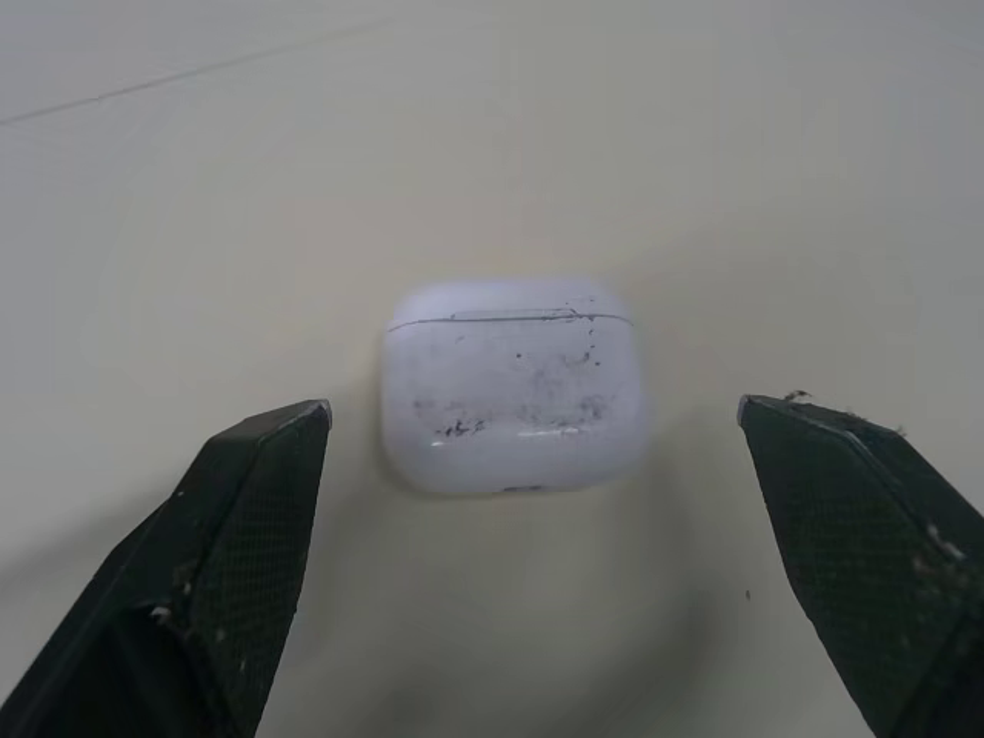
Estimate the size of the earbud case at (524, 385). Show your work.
True size ≈ 4.6 cm
Opposite edges: (380, 390), (643, 381)
Size in pixels = sqrt((643 - 380)^2 + (390 - 381)^2) = 263 px
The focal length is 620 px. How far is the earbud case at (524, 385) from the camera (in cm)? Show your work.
Distance from the camera = focal length * true size / size in pixels = 620 * 4.6 / 263 = 10.8 cm
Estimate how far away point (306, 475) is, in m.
0.087
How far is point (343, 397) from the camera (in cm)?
11.6
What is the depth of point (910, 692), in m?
0.060
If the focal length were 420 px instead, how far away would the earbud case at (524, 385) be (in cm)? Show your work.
Distance from the camera = focal length * true size / size in pixels = 420 * 4.6 / 263 = 7.3 cm
